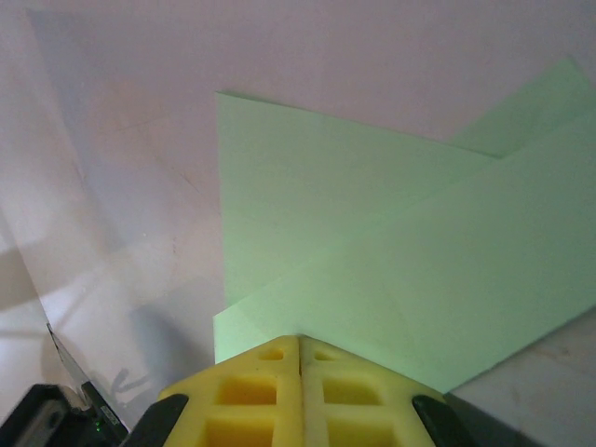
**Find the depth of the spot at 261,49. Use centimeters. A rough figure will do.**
7 centimeters

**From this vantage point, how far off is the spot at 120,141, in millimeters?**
137 millimeters

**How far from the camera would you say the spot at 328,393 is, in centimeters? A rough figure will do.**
7 centimeters

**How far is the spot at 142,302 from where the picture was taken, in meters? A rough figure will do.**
0.18 meters

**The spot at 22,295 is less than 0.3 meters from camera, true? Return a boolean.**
False

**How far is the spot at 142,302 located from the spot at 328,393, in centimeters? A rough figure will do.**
14 centimeters

